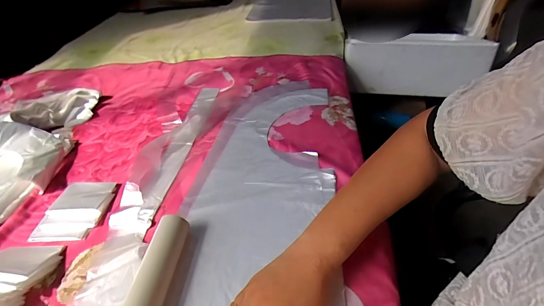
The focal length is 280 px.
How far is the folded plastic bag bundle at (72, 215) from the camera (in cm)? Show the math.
Endpoints: (27, 240), (116, 184)
Actual span: about 16.2 cm
Apparent span = sqrt((116 - 27)^2 + (240 - 184)^2) = 105 px
Distance from the camera = focal length * actual span / apparent span = 280 * 16.2 / 105 = 43.2 cm
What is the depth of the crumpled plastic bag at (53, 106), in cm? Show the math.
Endpoints: (6, 115), (100, 94)
Actual span: about 21.5 cm
Apparent span = sqrt((100 - 6)^2 + (115 - 94)^2) = 96 px
Distance from the camera = focal length * actual span / apparent span = 280 * 21.5 / 96 = 62.7 cm
